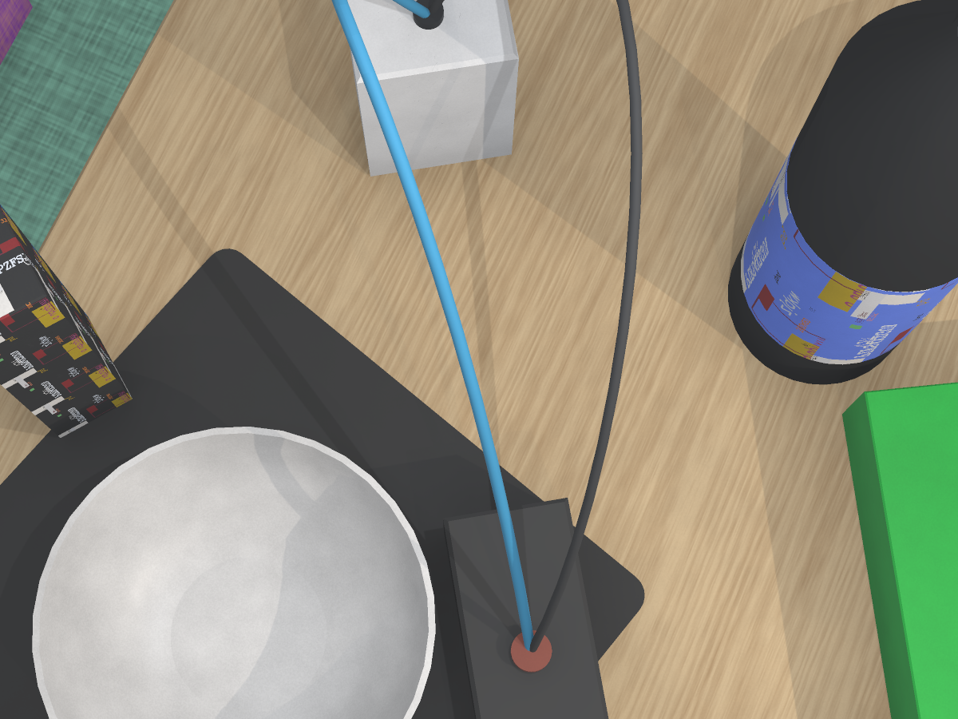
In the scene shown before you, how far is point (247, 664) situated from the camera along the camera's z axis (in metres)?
0.777

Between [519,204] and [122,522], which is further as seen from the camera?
[519,204]

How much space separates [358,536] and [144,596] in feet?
0.339

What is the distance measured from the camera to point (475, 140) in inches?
32.17

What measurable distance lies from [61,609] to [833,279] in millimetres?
362

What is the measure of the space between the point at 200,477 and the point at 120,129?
192 millimetres

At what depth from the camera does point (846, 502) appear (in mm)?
803

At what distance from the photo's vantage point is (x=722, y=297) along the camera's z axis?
828mm

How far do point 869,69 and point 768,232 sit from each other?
142mm

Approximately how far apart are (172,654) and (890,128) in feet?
1.335

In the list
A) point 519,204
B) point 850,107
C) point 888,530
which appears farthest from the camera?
point 519,204

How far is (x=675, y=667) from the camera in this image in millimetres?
783

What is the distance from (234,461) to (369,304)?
109 mm

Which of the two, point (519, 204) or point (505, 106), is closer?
point (505, 106)

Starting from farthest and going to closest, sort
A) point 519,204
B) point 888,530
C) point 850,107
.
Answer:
point 519,204
point 888,530
point 850,107

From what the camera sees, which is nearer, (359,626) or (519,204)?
(359,626)

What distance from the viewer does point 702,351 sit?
821mm

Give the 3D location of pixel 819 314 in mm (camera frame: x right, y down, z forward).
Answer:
(145, -19, 719)

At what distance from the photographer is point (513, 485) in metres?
0.804

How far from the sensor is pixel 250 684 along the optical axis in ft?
2.544

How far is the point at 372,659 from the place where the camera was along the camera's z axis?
0.768 metres

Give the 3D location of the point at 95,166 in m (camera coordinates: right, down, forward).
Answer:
(-0.191, -0.096, 0.842)

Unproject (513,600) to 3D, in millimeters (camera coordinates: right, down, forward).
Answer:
(15, 106, 747)
